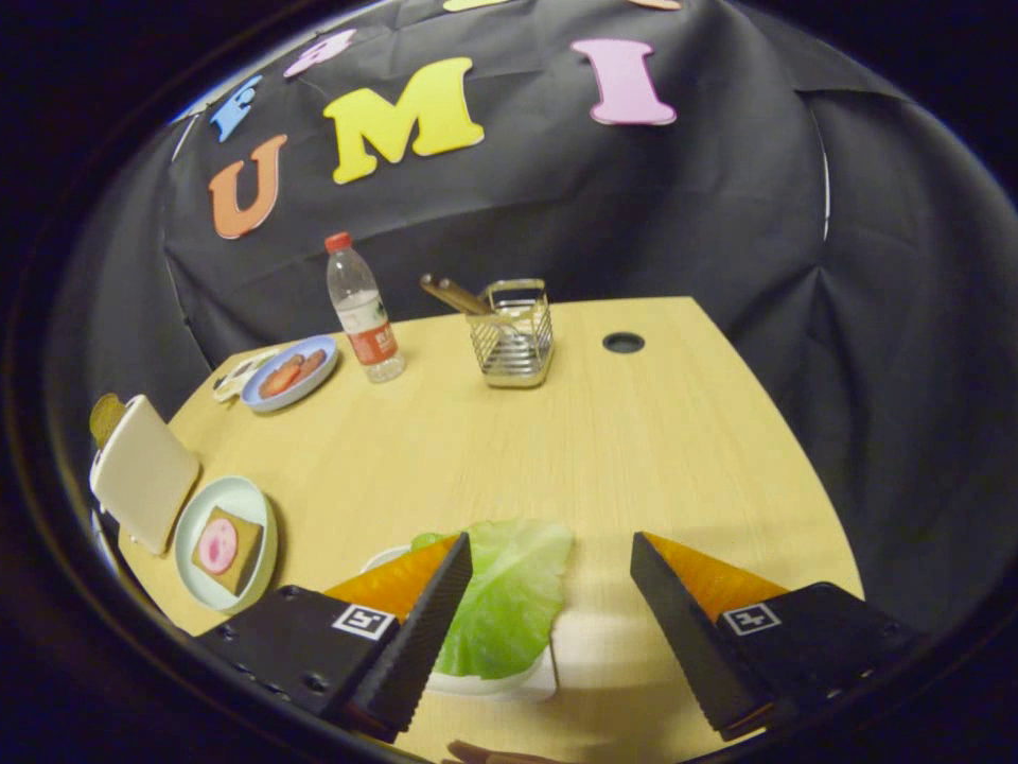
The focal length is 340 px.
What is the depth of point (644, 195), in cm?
55.9
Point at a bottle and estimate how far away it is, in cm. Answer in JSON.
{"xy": [354, 293], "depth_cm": 35.1}
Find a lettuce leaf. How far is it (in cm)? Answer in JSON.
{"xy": [514, 638], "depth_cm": 15.0}
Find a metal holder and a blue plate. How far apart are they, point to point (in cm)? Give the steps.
Metal holder: pixel (524, 311), depth ≈ 34.1 cm
Blue plate: pixel (320, 343), depth ≈ 53.1 cm
Gap in the image plane ≈ 41.3 cm
Depth gap = 53.1 - 34.1 = 19.0 cm
Straight-line distance = √(gap in the image plane² + depth gap²) = √(41.3² + 19.0²) = 45.5 cm
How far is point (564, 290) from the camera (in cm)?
69.8
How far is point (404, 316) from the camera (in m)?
0.722
